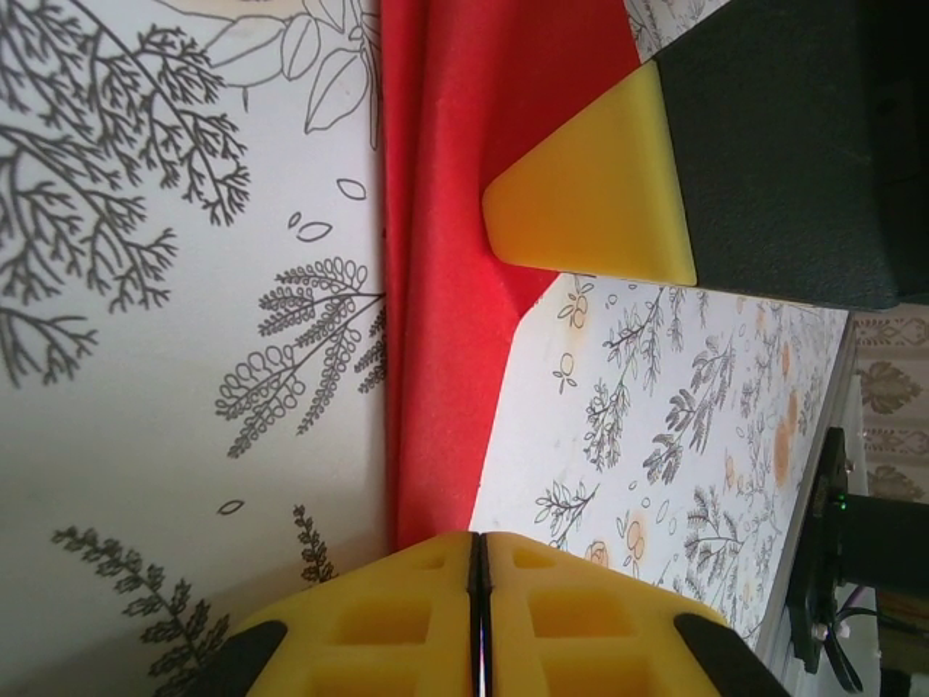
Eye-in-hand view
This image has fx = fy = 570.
TCP advance needed to reach the red paper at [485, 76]: 4.8 centimeters
the red paper offset from gripper (L/R): 0.1 centimeters to the right
Image-frame vertical shift to point the gripper at the red paper: up
